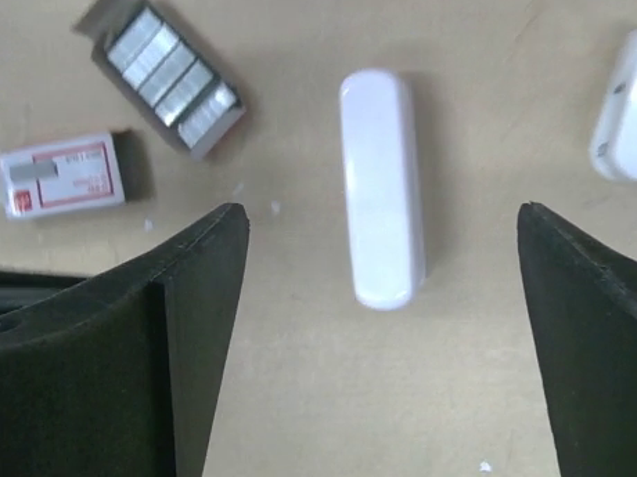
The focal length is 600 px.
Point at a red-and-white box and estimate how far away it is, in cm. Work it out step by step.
Location: (60, 176)
Edge pixels: (55, 142), (66, 211)
Span in pixels = √((66 − 55)² + (211 − 142)²) = 70 px
Actual span ≈ 3.6 cm
Distance = focal length × actual span / span in pixels = 600 × 3.6 / 70 = 30.9 cm
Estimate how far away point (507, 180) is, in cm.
28.7
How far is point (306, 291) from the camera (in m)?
0.305
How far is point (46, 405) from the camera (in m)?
0.063
